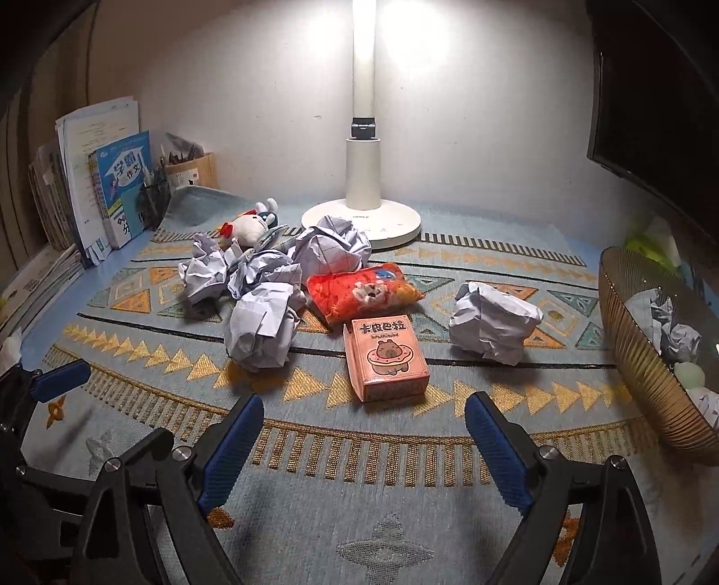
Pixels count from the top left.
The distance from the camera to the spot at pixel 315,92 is 315 mm.
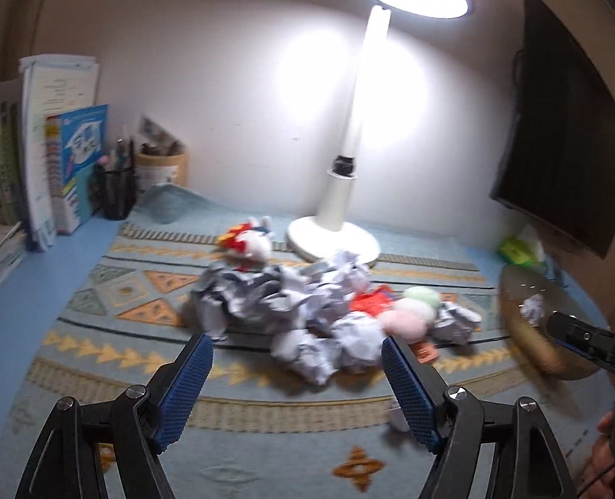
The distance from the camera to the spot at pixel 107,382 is 169 mm.
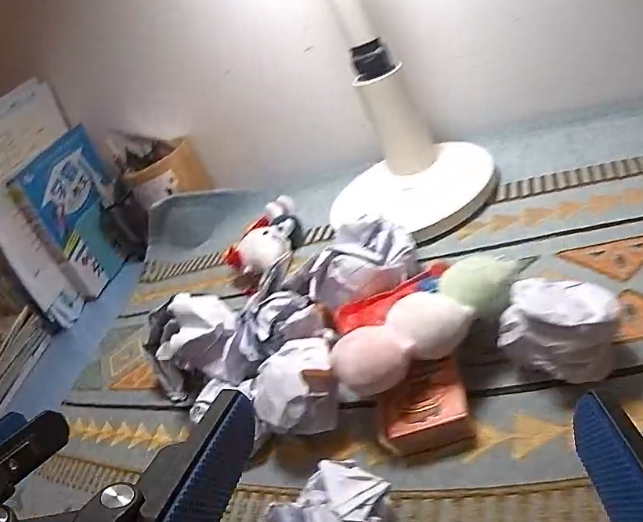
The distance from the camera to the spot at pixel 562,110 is 423 mm.
